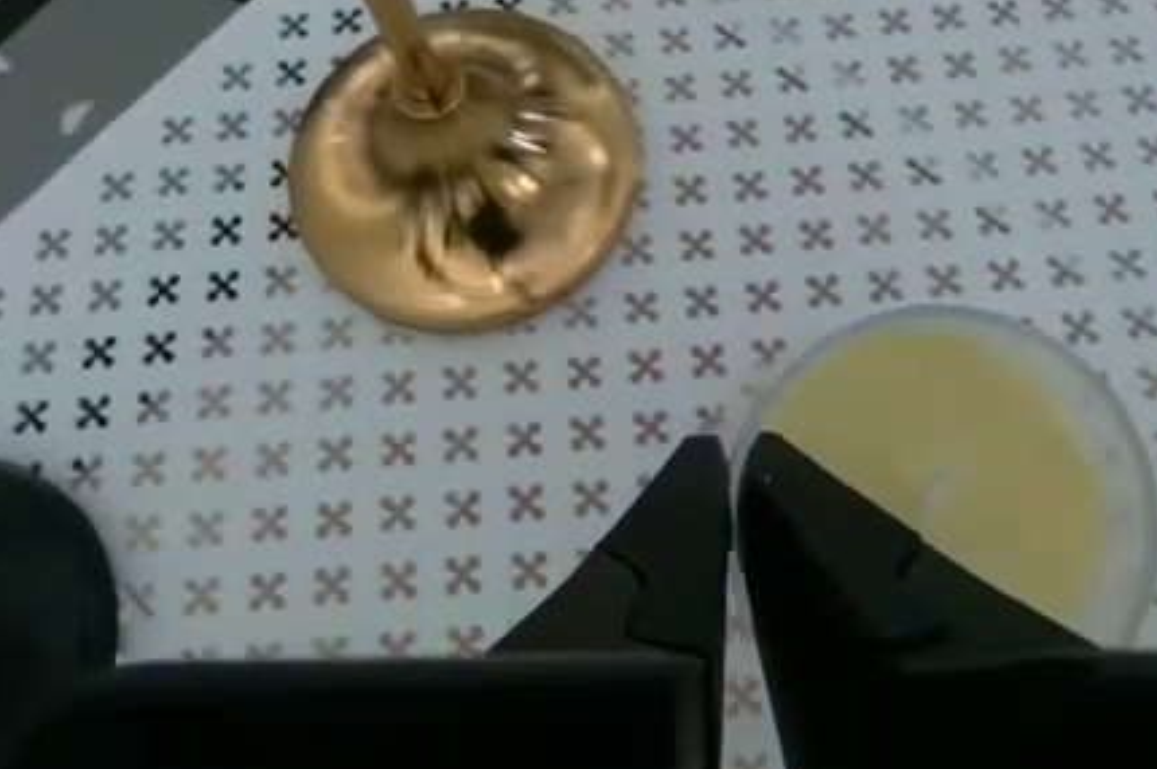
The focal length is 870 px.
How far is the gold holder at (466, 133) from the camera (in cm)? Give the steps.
Real size ≈ 5.3 cm
Edges: (330, 76), (610, 71)
Size in pixels = √((610 − 330)² + (76 − 71)²) = 280 px
Depth = focal length × real size / size in pixels = 870 × 5.3 / 280 = 16.5 cm
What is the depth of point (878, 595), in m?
0.066
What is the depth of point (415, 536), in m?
0.150
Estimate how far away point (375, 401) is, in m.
0.158
